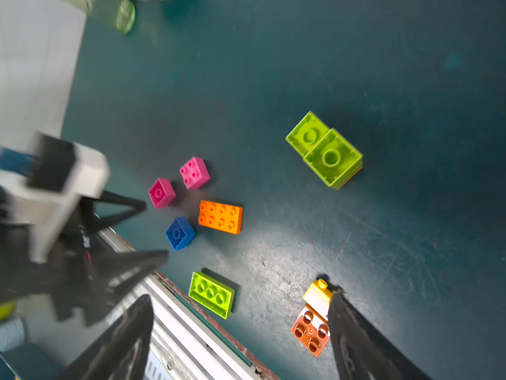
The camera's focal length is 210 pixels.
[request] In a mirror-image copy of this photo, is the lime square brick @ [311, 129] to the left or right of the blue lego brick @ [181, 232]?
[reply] left
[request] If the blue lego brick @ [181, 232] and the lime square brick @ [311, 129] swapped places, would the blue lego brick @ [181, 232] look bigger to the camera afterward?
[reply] yes
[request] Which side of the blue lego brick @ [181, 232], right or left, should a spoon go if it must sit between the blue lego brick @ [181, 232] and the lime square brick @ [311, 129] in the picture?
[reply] right
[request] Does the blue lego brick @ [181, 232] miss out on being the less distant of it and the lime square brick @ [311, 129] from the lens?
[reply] yes
